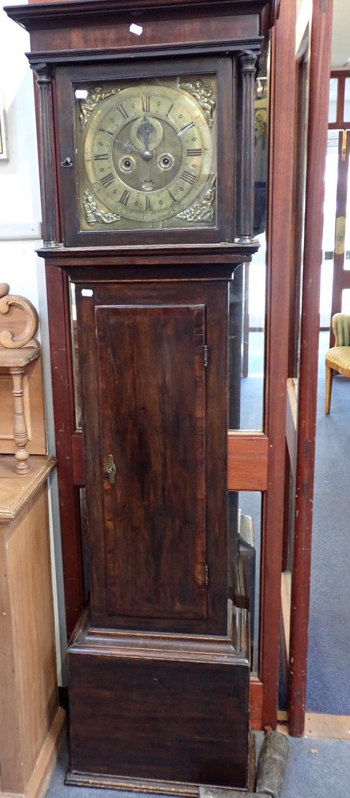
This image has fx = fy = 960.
For my lab report, what is the width of the clock plinth base?
(a) 1.4 ft
(b) 2.1 ft
Answer: a
How much does the turned wood column located at (246, 146) measure along its longest side?
(a) 1.3 ft
(b) 2.5 ft
Answer: a
Could you estimate how far the turned wood column located at (246, 146) is from the camera?
(a) 0.7 ft
(b) 3.2 ft
(c) 1.5 ft
(d) 6.7 ft
Answer: d
At what distance from the camera does the clock plinth base appear?
(a) 16.7 ft
(b) 7.7 ft
Answer: b
